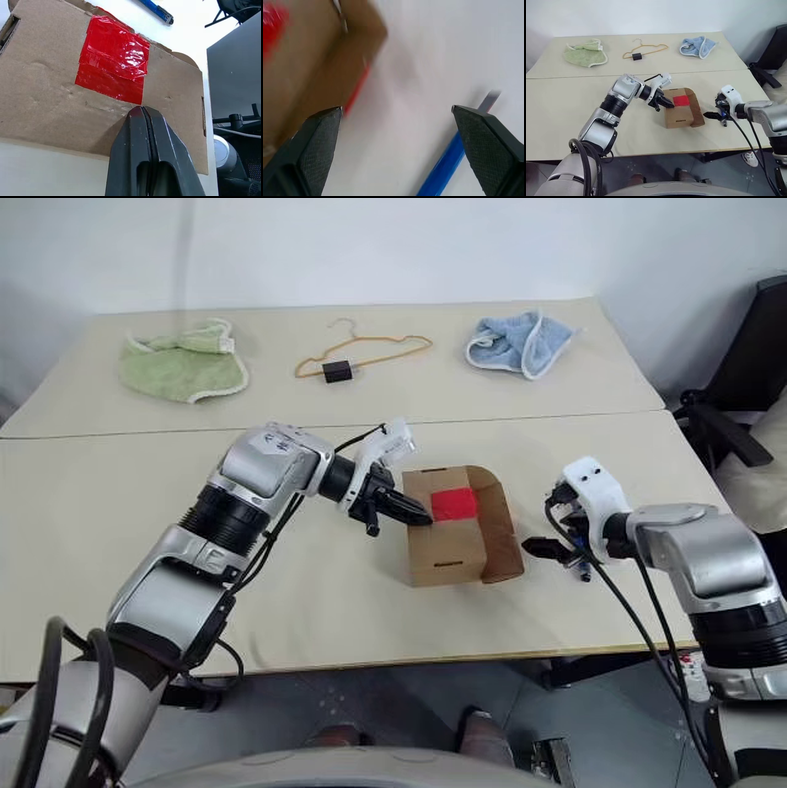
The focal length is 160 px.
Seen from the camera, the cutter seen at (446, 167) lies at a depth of 15.0 centimeters.
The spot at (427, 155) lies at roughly 15.5 centimeters from the camera.
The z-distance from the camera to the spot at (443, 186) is 14.6 centimeters.
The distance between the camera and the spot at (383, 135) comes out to 16.0 centimeters.
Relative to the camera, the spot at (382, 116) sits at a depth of 16.4 centimeters.
